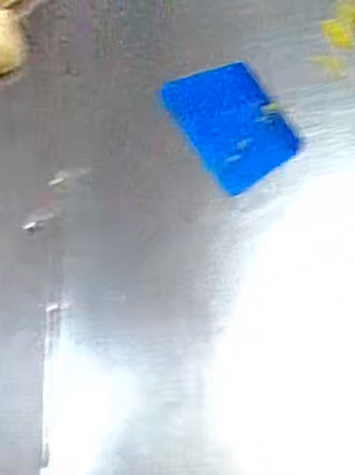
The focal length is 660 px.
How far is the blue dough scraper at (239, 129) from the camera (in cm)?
60.6
